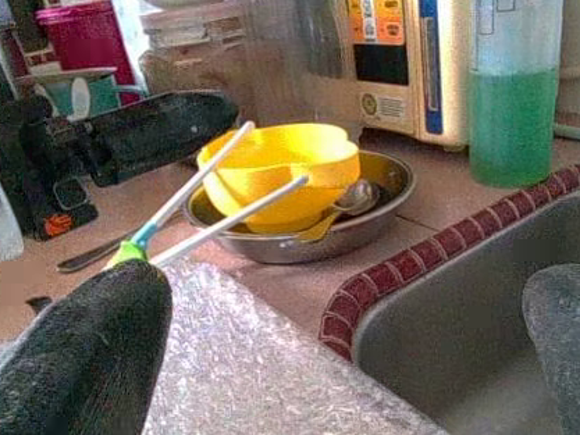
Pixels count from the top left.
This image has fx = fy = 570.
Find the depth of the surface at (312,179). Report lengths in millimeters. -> It's about 354 mm away.
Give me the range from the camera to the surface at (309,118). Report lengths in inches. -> It's roughly 20.9 in from the lens.
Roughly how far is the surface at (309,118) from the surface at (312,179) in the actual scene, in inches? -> They're about 7.4 in apart.
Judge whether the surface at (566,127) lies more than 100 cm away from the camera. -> no
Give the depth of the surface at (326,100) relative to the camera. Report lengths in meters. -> 0.523 m, roughly.
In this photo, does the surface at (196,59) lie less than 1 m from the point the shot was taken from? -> yes
